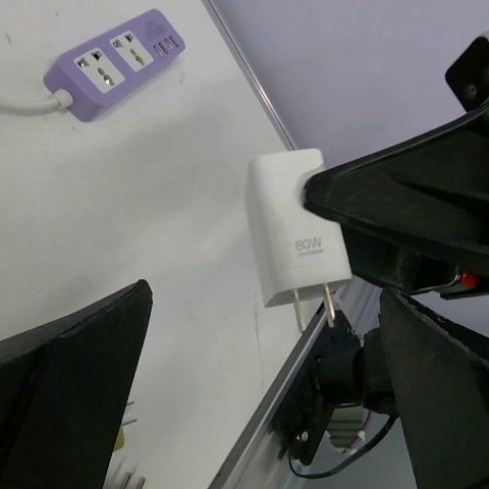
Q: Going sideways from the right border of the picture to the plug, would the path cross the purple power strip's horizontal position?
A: no
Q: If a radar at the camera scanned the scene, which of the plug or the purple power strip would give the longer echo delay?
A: the purple power strip
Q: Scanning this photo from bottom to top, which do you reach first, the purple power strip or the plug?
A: the plug
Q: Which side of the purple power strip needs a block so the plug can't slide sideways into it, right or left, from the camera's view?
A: right
